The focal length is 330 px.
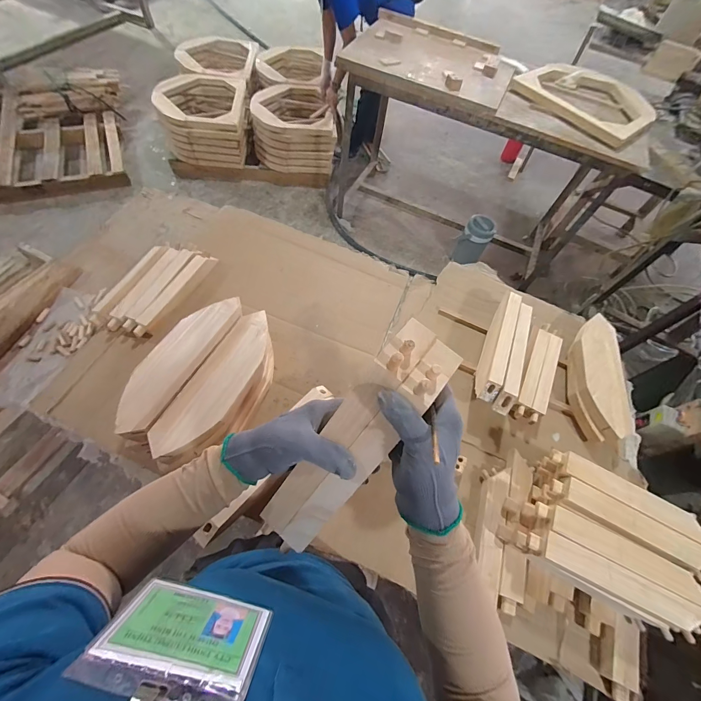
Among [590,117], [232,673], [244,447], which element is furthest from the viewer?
[590,117]

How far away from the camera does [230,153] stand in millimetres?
2142

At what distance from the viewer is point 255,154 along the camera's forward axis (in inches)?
87.95

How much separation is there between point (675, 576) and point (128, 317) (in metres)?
1.165

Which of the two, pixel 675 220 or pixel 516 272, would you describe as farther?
pixel 516 272

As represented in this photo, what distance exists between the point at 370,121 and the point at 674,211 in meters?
1.919

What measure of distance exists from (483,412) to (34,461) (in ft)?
5.269

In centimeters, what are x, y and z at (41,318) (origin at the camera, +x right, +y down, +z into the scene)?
(-76.0, -7.9, 81.6)

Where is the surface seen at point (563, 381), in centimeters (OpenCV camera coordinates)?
(54.0, 7.8, 84.2)

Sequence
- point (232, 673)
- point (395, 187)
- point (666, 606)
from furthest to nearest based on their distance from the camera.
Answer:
point (395, 187) → point (666, 606) → point (232, 673)

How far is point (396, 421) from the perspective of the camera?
276 millimetres

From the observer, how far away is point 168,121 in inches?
81.28

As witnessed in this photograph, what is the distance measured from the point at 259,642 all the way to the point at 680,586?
0.702m

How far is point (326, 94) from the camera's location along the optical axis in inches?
86.20

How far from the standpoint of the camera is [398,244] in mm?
2079

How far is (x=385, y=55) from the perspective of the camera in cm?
154.9

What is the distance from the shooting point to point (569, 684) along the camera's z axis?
1.114 m

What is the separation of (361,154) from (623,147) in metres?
1.751

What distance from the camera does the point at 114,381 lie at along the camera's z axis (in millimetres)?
753

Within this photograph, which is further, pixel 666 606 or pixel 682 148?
pixel 682 148

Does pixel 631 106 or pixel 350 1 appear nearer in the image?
pixel 631 106

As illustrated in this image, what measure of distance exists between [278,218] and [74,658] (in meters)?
2.255

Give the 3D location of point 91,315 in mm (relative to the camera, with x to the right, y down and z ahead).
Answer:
(-627, -86, 804)
